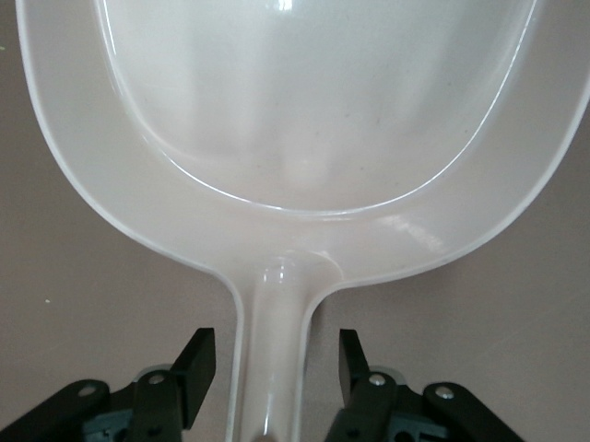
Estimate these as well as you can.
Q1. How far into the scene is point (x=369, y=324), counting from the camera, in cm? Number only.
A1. 21.5

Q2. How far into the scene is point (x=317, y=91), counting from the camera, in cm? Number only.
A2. 17.3

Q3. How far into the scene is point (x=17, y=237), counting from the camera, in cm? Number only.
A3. 21.2

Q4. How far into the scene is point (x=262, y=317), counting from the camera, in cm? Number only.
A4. 14.6

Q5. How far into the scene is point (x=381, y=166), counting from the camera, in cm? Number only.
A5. 18.1

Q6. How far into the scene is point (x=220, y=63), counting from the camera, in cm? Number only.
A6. 16.9

